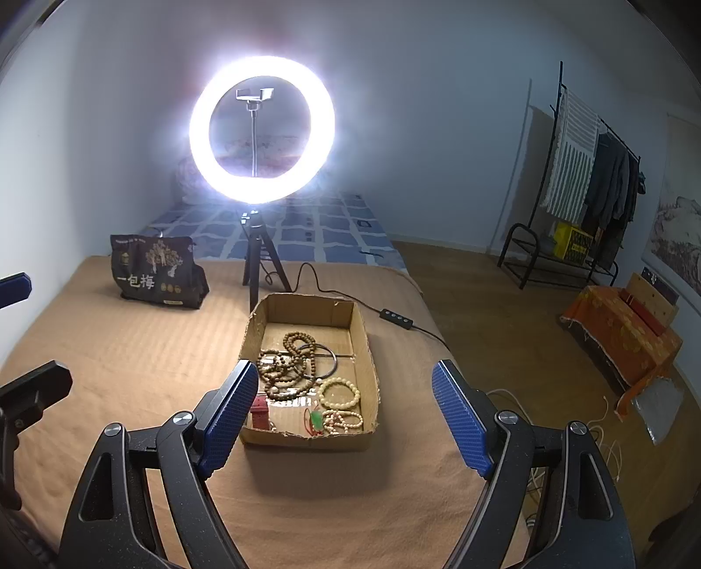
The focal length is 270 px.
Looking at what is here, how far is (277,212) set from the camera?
1098 mm

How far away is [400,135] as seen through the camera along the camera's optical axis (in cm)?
149.6

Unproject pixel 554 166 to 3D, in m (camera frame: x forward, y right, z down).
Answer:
(1.223, 1.372, -0.815)

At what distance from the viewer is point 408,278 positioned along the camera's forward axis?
721 mm

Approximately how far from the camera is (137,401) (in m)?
0.286

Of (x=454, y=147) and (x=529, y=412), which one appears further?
(x=454, y=147)

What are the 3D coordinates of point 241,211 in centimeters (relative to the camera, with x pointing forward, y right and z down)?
(106.3, -44.4, -34.2)

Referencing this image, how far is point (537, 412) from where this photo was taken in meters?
0.724

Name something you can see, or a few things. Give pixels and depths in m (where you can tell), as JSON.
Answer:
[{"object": "pink bead bracelet", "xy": [345, 420]}, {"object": "red watch", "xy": [260, 413], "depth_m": 0.266}, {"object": "shallow cardboard box", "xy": [369, 376], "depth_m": 0.353}, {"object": "cream bead bracelet", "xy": [340, 395]}, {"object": "black snack bag", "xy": [154, 272], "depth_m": 0.452}, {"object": "dark bangle", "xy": [332, 359]}]

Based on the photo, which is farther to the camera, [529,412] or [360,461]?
[529,412]

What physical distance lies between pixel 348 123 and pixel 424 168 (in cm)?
58.6

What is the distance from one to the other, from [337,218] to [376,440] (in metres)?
0.966

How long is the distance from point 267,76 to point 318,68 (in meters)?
1.354

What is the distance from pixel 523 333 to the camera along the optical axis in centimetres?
112.8

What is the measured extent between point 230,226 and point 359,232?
1.595ft

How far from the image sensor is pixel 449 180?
1678 millimetres

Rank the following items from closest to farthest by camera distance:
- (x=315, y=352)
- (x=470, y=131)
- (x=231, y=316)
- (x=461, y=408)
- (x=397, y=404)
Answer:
(x=461, y=408) → (x=397, y=404) → (x=315, y=352) → (x=231, y=316) → (x=470, y=131)

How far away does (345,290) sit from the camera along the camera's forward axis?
625 millimetres
